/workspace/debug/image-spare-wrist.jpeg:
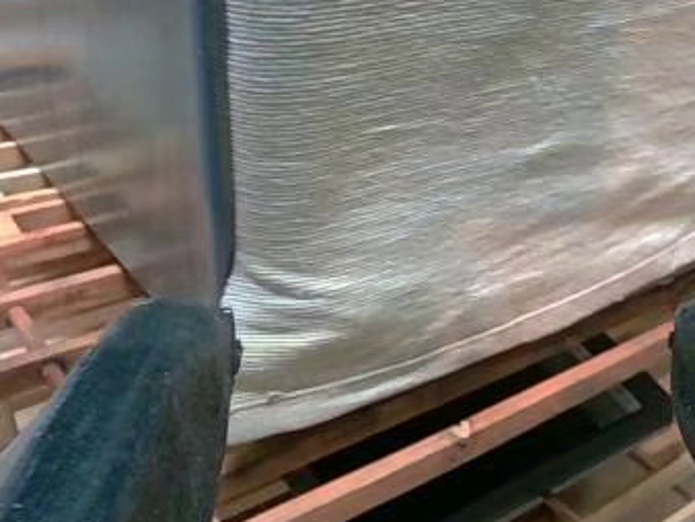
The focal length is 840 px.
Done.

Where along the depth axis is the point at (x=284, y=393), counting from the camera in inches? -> 10.7 inches
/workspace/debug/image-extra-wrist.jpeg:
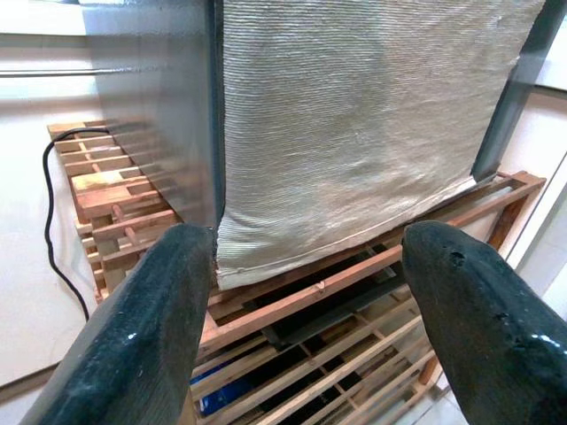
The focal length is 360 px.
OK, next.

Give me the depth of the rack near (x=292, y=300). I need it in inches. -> 11.5 inches
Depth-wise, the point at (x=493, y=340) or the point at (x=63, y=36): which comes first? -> the point at (x=493, y=340)
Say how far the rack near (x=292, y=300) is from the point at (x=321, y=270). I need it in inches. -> 2.1 inches
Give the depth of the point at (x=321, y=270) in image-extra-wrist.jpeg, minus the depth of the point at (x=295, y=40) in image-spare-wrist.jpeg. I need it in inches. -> 4.6 inches
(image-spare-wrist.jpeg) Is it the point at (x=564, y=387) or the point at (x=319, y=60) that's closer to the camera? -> the point at (x=319, y=60)
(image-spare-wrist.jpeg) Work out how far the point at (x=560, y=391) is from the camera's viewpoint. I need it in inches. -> 13.3 inches
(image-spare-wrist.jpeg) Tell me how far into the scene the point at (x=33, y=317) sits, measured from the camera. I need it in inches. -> 14.9 inches
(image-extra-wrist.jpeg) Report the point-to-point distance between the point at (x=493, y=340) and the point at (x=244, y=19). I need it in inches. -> 7.2 inches
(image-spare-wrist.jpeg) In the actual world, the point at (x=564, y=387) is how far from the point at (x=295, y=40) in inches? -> 7.7 inches
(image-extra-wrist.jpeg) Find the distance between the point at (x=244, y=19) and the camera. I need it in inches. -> 7.4 inches
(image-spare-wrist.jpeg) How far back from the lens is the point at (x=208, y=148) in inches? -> 9.8 inches
